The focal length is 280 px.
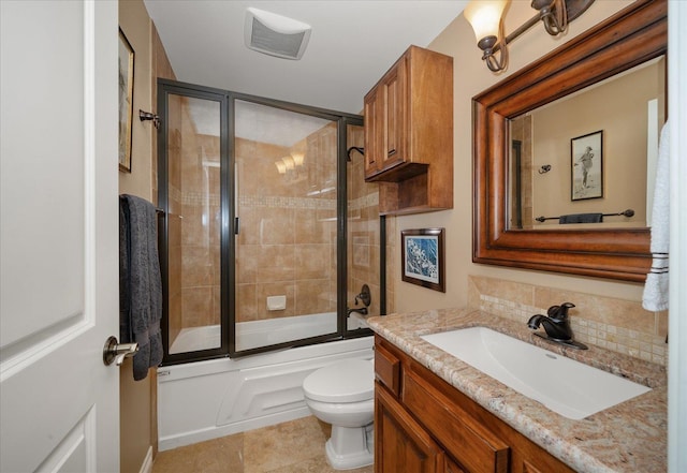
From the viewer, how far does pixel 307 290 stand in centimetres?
257

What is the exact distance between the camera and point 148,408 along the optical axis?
5.22ft

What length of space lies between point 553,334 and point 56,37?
149 centimetres

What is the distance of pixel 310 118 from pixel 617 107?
1914 millimetres

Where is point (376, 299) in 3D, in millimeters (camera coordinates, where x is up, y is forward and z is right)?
(-531, 2379, 274)

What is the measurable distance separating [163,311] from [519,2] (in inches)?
94.5

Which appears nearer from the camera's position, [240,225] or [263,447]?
[263,447]

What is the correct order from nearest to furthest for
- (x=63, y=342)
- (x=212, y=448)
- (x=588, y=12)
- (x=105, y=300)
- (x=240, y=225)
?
1. (x=63, y=342)
2. (x=105, y=300)
3. (x=588, y=12)
4. (x=212, y=448)
5. (x=240, y=225)

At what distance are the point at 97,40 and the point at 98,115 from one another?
0.55ft

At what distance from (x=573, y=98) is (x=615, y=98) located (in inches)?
5.1

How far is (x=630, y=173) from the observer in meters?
0.86

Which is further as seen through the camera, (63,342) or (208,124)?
(208,124)

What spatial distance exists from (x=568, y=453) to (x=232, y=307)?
1848 mm

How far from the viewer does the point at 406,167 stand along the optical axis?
1583mm

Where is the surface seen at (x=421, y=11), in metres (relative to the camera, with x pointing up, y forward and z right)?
(1.18, 1.49, 0.41)

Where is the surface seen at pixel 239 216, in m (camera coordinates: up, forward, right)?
(0.17, 2.32, -0.84)

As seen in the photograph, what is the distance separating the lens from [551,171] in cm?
108

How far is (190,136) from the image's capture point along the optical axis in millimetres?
1993

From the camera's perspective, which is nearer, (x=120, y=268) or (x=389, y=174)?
(x=120, y=268)

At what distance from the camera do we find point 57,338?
499mm

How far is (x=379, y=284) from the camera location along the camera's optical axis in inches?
91.8

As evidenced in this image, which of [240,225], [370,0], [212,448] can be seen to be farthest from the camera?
[240,225]

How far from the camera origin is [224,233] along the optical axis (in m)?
1.97
